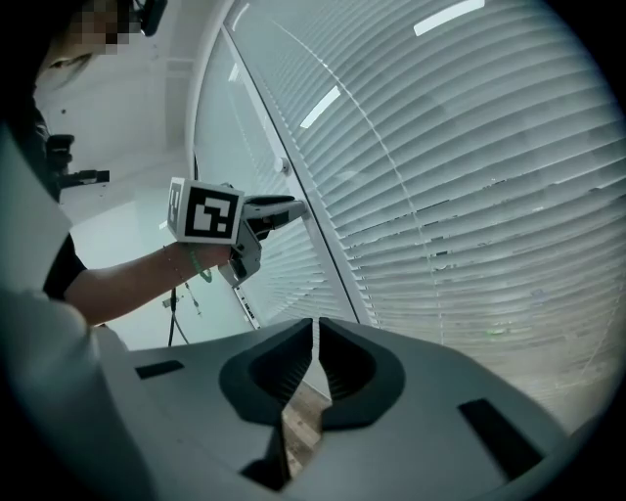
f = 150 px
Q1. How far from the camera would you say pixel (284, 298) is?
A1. 23.7in

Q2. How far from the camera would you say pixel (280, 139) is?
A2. 10.5in

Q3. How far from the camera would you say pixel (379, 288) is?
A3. 10.2in

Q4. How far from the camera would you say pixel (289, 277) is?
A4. 19.7in

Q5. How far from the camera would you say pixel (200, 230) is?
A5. 5.2in

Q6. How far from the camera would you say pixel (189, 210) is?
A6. 4.7in

